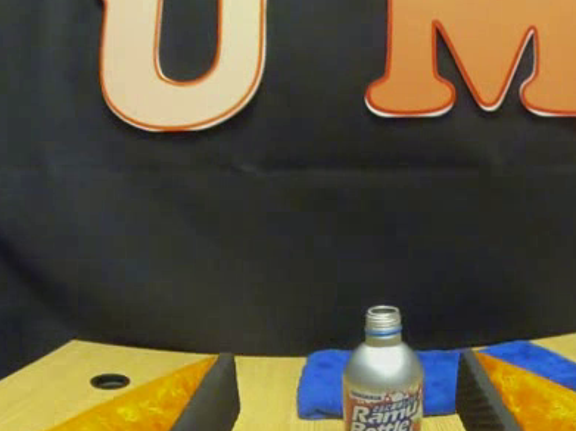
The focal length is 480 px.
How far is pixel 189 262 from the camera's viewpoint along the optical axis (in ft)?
2.072

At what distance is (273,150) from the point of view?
593 millimetres

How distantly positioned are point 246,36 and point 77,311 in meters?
0.529

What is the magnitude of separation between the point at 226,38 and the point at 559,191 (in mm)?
511

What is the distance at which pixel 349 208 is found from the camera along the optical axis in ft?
1.934

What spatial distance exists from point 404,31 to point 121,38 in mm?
411

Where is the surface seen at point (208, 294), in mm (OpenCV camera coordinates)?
(-110, 126, 637)

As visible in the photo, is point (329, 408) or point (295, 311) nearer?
point (329, 408)

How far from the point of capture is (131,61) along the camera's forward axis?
622 mm

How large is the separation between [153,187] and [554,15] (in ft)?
1.988

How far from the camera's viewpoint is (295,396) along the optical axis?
53.4cm

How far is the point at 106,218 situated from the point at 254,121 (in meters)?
0.263

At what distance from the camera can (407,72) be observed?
54.7 cm

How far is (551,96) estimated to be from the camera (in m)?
0.518

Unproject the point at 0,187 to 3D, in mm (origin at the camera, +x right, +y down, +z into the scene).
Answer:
(-454, -34, 644)

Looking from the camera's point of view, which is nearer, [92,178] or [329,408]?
[329,408]

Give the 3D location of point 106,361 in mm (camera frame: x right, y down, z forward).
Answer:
(-262, 242, 616)

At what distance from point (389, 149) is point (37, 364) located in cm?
59.8

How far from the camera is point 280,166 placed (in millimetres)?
594

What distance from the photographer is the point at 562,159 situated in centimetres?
54.2
